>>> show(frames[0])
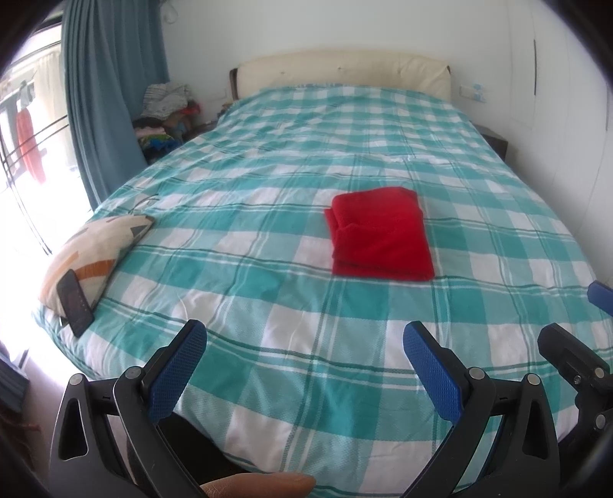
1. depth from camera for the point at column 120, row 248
47.5 centimetres
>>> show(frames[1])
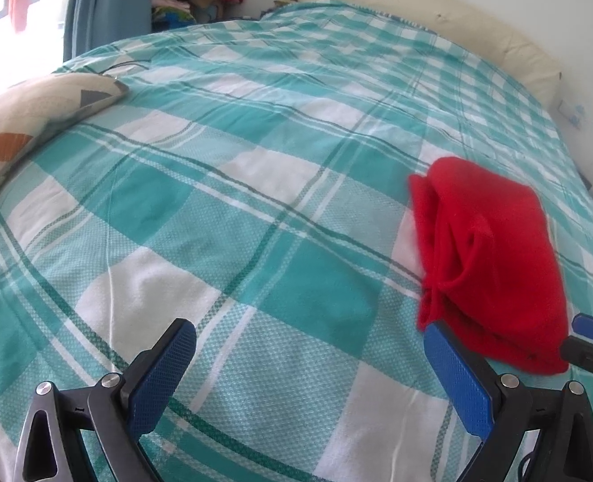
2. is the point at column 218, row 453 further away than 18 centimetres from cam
no
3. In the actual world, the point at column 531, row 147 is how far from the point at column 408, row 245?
89.1 centimetres
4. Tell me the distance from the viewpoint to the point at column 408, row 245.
22.9 centimetres
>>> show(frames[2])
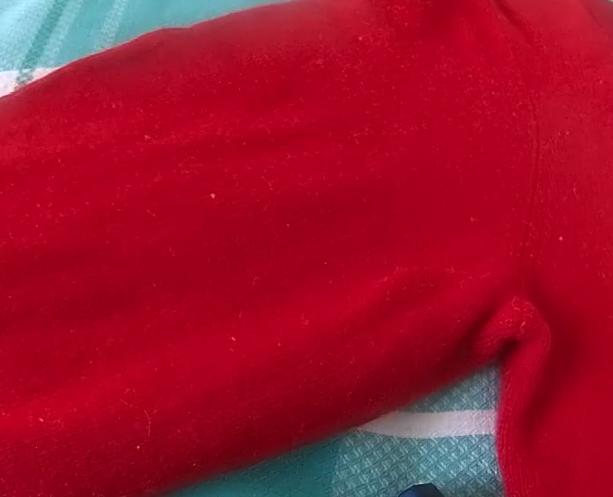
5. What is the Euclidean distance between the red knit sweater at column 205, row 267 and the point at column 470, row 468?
6.6 centimetres
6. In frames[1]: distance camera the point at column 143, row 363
7.4 centimetres
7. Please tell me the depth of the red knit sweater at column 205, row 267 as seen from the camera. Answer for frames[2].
11.5 centimetres
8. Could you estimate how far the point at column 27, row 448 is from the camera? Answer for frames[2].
8.3 centimetres
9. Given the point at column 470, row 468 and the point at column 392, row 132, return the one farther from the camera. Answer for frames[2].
the point at column 392, row 132
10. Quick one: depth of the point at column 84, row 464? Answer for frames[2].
8.5 centimetres
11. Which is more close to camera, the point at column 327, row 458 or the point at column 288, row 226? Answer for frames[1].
the point at column 327, row 458
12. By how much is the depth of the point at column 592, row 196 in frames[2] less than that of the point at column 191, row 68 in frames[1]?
29.8 centimetres
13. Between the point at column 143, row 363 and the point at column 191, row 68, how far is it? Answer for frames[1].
56.2 centimetres
